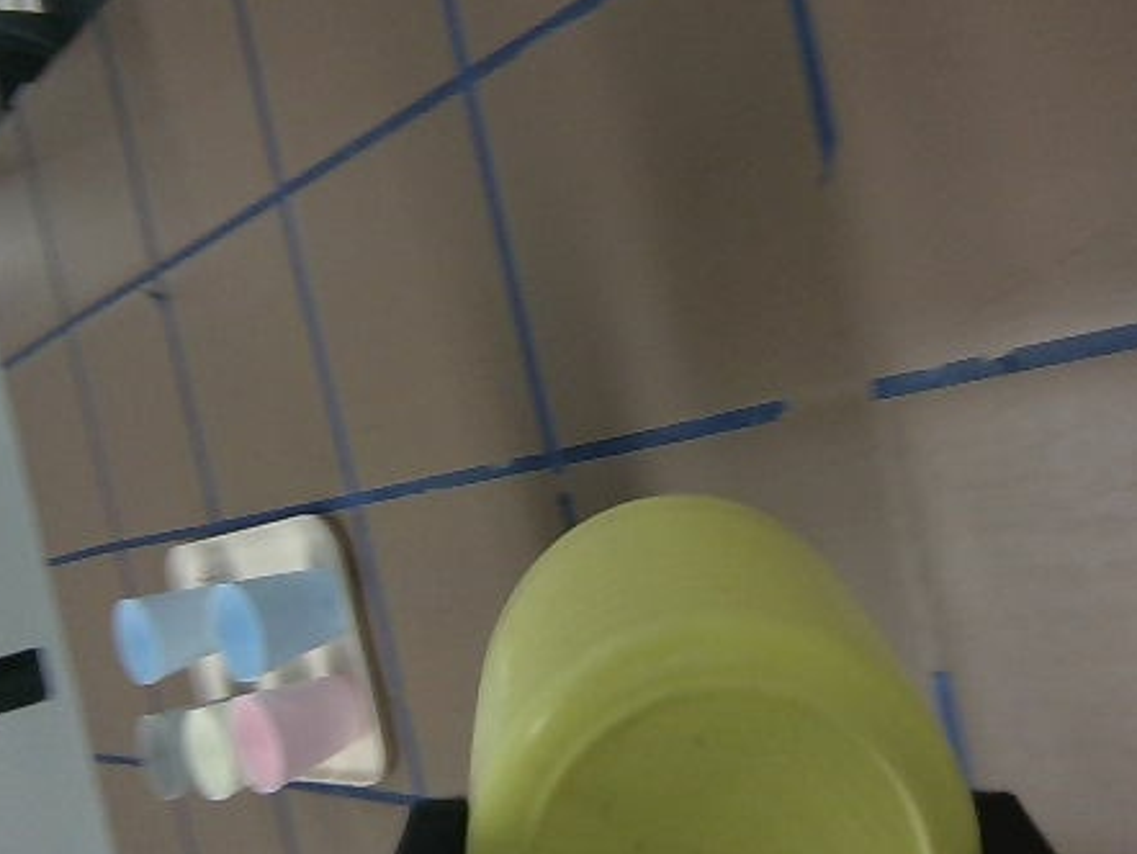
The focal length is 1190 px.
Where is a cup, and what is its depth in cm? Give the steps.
Location: (271, 618)
Endpoints: (216, 642), (340, 586)
Apparent size = √((340 - 216)² + (642 - 586)²) = 136 px
True size ≈ 9.9 cm
Distance from the camera = focal length × true size / apparent size = 1190 × 9.9 / 136 = 86.6 cm
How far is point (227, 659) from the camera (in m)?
0.906
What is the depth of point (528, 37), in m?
0.680
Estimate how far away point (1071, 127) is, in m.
0.473
